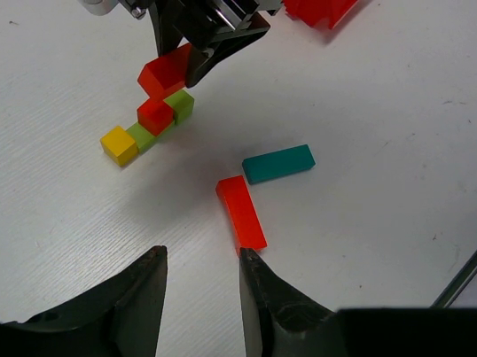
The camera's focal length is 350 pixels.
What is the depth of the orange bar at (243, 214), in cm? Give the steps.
Real size ≈ 2.7 cm
Endpoints: (229, 219), (255, 210)
Size in the image = sqrt((255 - 229)^2 + (219 - 210)^2) = 28 px
Depth = focal length * real size / size in the image = 350 * 2.7 / 28 = 33.8 cm
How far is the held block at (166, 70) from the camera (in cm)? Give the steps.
Real size ≈ 2.7 cm
Endpoints: (159, 58), (178, 89)
Size in the image = sqrt((178 - 159)^2 + (89 - 58)^2) = 36 px
Depth = focal length * real size / size in the image = 350 * 2.7 / 36 = 26.3 cm
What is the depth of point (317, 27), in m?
0.440
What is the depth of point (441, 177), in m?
0.410
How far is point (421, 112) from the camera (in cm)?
43.0
